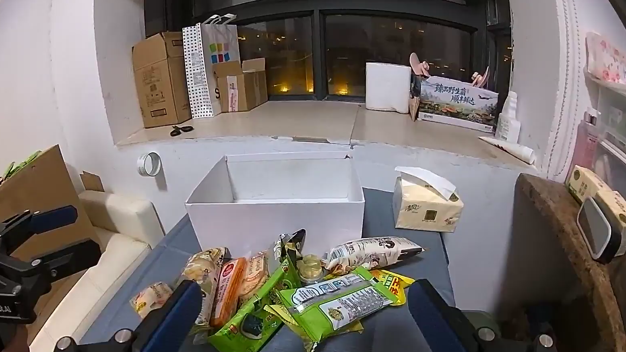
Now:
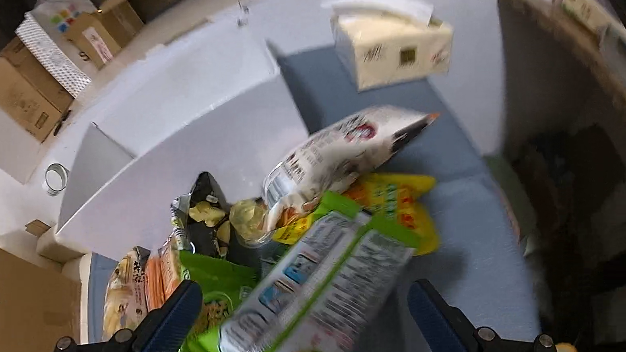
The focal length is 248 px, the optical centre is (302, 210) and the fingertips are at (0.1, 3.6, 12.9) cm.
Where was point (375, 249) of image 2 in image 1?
[374, 292]
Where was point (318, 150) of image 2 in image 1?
[364, 244]
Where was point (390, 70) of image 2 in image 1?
[417, 221]
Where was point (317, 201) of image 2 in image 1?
[353, 268]
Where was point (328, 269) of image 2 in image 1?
[351, 289]
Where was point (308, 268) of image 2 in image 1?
[342, 285]
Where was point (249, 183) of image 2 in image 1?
[319, 248]
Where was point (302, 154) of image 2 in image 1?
[356, 243]
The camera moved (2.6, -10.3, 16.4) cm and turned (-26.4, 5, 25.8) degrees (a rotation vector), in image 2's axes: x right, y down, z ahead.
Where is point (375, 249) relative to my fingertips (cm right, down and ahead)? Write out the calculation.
In image 1: (374, 292)
Lens distortion: small
Corrected for the turn = (374, 292) rotated by (26.4, -5, -25.8) degrees = (353, 145)
Parallax in y = 145 − 249 = -104 px
Pixels from centre = 145 − 210 = -65 px
Depth = (focal length × move down − pixels from centre × move ahead) / parallax = (248 × (-10.3) − (-65) × 16.4) / (-104) = (-2554.4 − (-1066)) / (-104) = -1488.4 / (-104) = 14.3 cm
Right of the camera ≈ 4.4 cm
Down from the camera ≈ 2.3 cm
From the fingertips = (right, down, depth) − fingertips = (4.4, 2.3, 14.3) − (0.1, 3.6, 12.9) = (4.3, -1.3, 1.4) cm
Between the fingers? no
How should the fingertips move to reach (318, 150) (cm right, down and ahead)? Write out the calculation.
In image 1: (364, 244)
Lens distortion: small
Corrected for the turn = (364, 244) rotated by (26.4, -5, -25.8) degrees = (328, 103)
Parallax in y = 103 − 150 = -47 px
Pixels from centre = 103 − 210 = -107 px
Depth = (focal length × move down − pixels from centre × move ahead) / parallax = (248 × (-10.3) − (-107) × 16.4) / (-47) = (-2554.4 − (-1754.8)) / (-47) = -799.6 / (-47) = 17.0 cm
Right of the camera ≈ 1.1 cm
Down from the camera ≈ -4.3 cm
From the fingertips = (right, down, depth) − fingertips = (1.1, -4.3, 17.0) − (0.1, 3.6, 12.9) = (1.0, -7.9, 4.1) cm
Between the fingers? no
